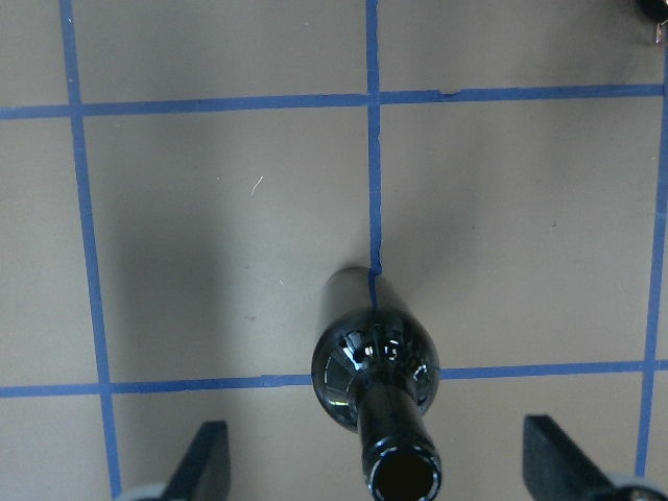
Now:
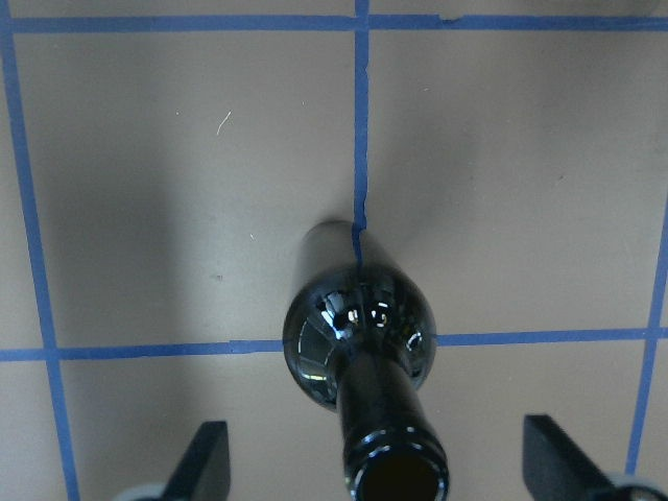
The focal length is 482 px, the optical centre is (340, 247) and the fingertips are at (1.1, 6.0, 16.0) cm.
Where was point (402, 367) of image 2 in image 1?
[409, 394]
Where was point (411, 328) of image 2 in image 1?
[417, 361]
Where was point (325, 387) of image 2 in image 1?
[347, 412]
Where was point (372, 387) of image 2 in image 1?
[383, 407]
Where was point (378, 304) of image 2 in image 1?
[390, 341]
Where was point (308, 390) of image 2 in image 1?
[333, 415]
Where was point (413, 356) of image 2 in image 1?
[419, 385]
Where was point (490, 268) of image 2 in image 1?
[494, 308]
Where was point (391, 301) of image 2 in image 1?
[401, 338]
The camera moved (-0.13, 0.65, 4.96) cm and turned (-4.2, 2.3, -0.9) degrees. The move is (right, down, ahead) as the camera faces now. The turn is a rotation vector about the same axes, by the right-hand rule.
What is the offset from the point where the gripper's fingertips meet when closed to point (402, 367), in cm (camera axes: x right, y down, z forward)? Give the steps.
Same point in image 1: (409, 394)
Lens distortion: small
With the camera's turn undone = (409, 394) rotated by (4.2, -2.3, 0.9) degrees = (386, 356)
Disparity in x = 386 - 402 = -16 px
Pixels from centre = 386 - 340 = 46 px
Depth = (focal length * move right - pixels from centre * move ahead) / disparity = (482 * (-0.13) - 46 * 4.96) / (-16) = (-62.66 - 228.16) / (-16) = -290.82 / (-16) = 18.2 cm
Right of the camera = (x - centre x) * depth / focal length = (402 - 340) * 18.2 / 482 = 2.3 cm
Down from the camera = (y - centre y) * depth / focal length = (367 - 247) * 18.2 / 482 = 4.5 cm
From the fingertips = (right, down, depth) - fingertips = (2.3, 4.5, 18.2) - (1.1, 6.0, 16.0) = (1.2, -1.5, 2.2) cm
Is that point where the fingertips would close? no
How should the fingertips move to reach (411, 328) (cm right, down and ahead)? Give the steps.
Same point in image 1: (417, 361)
Lens distortion: small
With the camera's turn undone = (417, 361) rotated by (4.2, -2.3, 0.9) degrees = (395, 325)
Disparity in x = 395 - 411 = -16 px
Pixels from centre = 395 - 340 = 55 px
Depth = (focal length * move right - pixels from centre * move ahead) / disparity = (482 * (-0.13) - 55 * 4.96) / (-16) = (-62.66 - 272.8) / (-16) = -335.46 / (-16) = 21.0 cm
Right of the camera = (x - centre x) * depth / focal length = (411 - 340) * 21.0 / 482 = 3.1 cm
Down from the camera = (y - centre y) * depth / focal length = (328 - 247) * 21.0 / 482 = 3.5 cm
From the fingertips = (right, down, depth) - fingertips = (3.1, 3.5, 21.0) - (1.1, 6.0, 16.0) = (2.0, -2.5, 5.0) cm
Is that point where the fingertips would close? no
